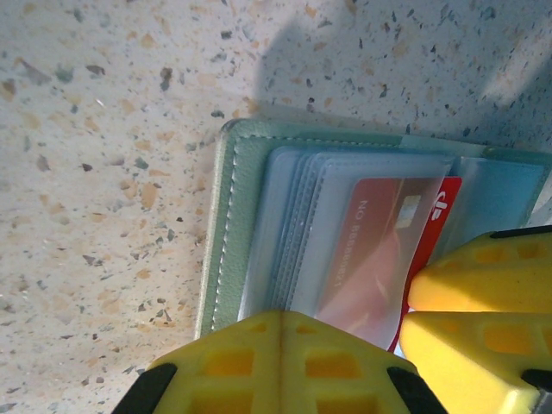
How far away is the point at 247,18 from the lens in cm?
6.8

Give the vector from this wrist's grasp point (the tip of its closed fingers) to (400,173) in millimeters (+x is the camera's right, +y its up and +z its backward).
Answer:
(35, 44, -4)

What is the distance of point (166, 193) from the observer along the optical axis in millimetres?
75

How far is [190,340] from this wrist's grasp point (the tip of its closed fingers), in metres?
0.026

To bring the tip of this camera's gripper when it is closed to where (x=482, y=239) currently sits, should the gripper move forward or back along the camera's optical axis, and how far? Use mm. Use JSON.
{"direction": "forward", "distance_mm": 34}

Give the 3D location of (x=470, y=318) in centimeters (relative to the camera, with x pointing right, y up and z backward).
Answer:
(5.6, -3.3, -9.6)

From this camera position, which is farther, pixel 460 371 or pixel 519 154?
pixel 519 154

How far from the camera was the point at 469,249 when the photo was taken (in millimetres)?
124

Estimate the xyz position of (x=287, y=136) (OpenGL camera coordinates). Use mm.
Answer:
(3, 17, -81)

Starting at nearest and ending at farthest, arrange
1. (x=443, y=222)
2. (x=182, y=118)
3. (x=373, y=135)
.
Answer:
(x=182, y=118) < (x=373, y=135) < (x=443, y=222)

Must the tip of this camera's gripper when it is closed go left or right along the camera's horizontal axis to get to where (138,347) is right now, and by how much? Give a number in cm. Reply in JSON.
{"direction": "left", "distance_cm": 3.7}

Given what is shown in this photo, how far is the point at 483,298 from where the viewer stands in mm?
113

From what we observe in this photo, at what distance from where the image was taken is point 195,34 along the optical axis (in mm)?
65

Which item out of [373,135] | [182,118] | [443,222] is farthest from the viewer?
[443,222]

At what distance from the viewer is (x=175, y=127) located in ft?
0.229

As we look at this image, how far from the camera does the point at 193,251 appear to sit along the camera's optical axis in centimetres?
8.4

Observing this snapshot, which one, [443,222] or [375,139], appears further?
[443,222]

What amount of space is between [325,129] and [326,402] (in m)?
0.062

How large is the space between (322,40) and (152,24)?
3.8 centimetres

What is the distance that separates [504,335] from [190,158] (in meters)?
0.095

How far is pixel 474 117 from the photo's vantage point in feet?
0.386

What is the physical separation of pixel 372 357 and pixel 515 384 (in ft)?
0.124

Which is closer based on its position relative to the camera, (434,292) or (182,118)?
(182,118)

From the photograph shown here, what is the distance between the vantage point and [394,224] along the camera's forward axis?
10.3 centimetres

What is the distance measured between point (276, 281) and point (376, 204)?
1.40 inches

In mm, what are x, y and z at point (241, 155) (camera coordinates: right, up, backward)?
(-8, 11, -75)
